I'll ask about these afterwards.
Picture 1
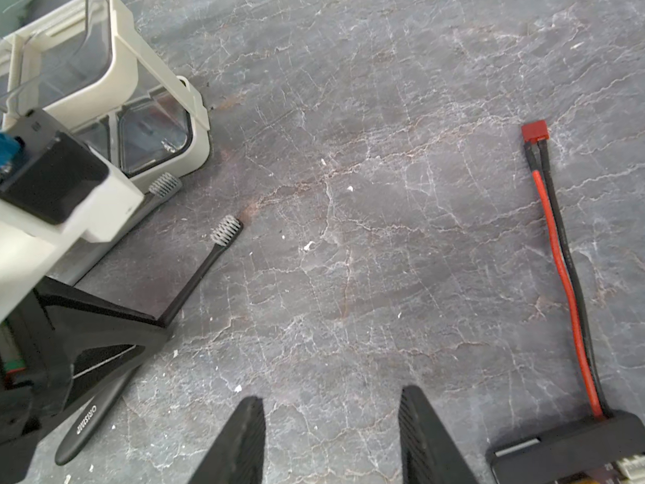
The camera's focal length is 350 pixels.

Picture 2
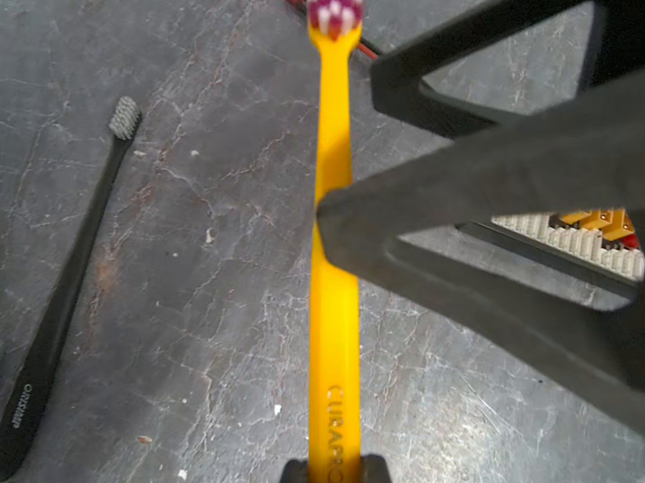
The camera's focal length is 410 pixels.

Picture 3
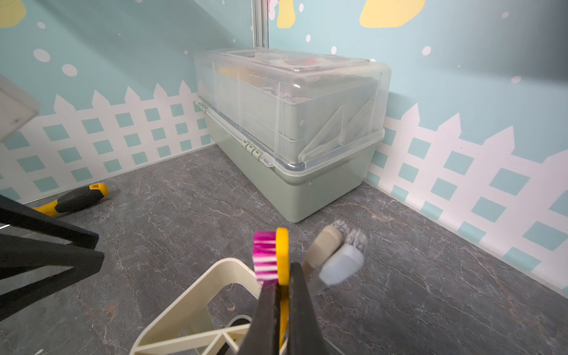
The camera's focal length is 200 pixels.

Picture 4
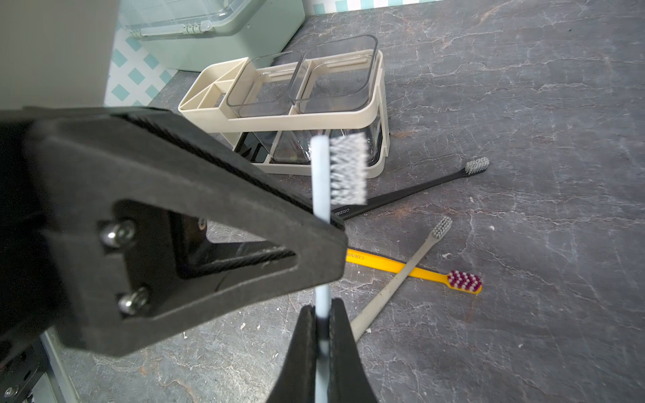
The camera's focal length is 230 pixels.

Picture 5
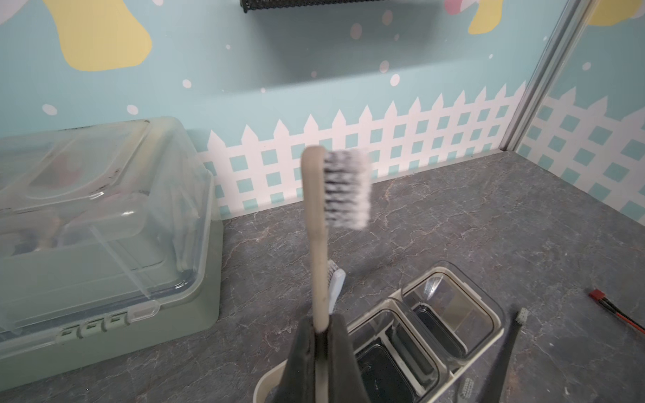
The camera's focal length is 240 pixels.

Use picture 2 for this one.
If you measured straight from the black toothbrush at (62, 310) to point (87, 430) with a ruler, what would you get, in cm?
5.7 cm
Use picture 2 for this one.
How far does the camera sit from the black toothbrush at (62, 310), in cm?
20.8 cm
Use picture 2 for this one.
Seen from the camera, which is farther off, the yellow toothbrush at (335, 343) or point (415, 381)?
point (415, 381)
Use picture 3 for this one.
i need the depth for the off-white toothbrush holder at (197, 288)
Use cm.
14.1 cm
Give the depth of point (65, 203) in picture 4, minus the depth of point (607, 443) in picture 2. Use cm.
-17.5 cm
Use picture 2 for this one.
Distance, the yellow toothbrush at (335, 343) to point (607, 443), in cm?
22.1 cm
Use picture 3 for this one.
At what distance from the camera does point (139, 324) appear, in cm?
21.9 cm
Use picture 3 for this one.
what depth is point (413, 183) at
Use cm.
39.2 cm
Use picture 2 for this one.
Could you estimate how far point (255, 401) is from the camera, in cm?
21.2 cm
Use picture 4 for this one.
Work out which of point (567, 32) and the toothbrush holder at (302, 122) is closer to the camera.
the toothbrush holder at (302, 122)
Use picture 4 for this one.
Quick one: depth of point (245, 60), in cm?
26.9 cm
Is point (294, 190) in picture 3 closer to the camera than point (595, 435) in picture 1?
no
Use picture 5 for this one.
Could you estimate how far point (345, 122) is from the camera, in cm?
48.6 cm
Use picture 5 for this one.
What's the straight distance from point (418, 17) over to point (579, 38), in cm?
39.0 cm
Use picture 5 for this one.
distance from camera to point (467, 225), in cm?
45.1 cm
